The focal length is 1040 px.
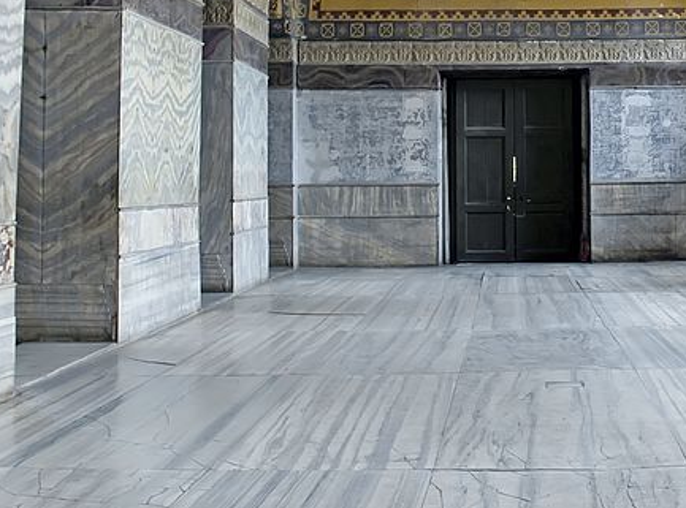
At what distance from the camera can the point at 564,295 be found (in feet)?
40.9

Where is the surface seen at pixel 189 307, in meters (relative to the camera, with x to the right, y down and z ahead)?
(-1.56, 0.54, 11.04)

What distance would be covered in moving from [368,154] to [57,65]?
845 centimetres

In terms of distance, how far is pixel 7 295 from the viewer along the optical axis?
23.0 feet

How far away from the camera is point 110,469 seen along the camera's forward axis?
210 inches

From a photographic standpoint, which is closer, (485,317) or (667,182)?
(485,317)

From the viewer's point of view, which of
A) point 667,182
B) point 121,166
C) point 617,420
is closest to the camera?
point 617,420

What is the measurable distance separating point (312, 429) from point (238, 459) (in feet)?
2.22

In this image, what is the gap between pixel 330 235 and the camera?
17204 mm

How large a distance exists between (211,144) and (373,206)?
15.1 ft

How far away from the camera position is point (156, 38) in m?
10.0

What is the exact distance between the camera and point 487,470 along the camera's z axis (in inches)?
199

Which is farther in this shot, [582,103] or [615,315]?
[582,103]

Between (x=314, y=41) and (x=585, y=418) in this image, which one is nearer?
(x=585, y=418)

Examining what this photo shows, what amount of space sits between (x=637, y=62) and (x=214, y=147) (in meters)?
7.59

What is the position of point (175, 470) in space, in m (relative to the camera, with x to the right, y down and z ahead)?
(-0.80, 1.03, 5.27)

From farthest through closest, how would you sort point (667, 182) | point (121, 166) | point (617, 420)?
point (667, 182) → point (121, 166) → point (617, 420)

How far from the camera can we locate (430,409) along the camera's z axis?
6.46 metres

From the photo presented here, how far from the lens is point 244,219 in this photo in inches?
538

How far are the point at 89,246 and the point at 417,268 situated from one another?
8.15 metres

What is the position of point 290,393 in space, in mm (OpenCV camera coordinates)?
(-334, 911, 7084)

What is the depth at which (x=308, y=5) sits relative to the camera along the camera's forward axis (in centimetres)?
1709

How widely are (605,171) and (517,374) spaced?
9992 mm
